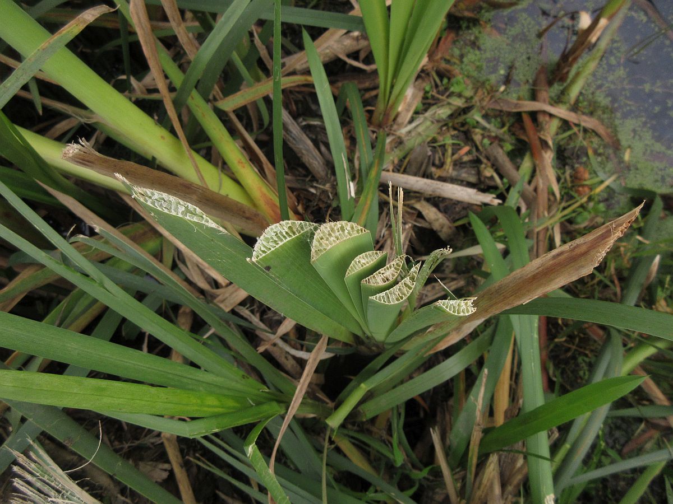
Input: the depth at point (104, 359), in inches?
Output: Point (104, 359) sits about 12.4in away.
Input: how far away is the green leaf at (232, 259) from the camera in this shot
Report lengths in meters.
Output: Depth: 0.312m.
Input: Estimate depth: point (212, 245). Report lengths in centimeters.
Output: Looks like 30.0cm.
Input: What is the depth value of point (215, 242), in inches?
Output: 11.8in or so.
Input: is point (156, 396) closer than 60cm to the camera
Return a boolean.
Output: True
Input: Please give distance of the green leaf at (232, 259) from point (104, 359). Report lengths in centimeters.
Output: About 10.7cm.
